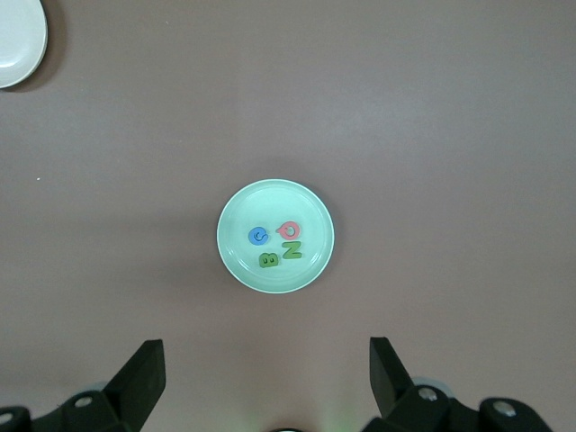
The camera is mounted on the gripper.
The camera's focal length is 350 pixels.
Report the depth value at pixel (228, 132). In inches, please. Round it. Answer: 23
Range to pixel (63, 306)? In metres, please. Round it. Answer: 0.65
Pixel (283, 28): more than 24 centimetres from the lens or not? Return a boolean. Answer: true
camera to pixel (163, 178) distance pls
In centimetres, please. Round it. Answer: 61
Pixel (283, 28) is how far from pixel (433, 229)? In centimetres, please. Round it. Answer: 42
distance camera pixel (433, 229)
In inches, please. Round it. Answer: 24
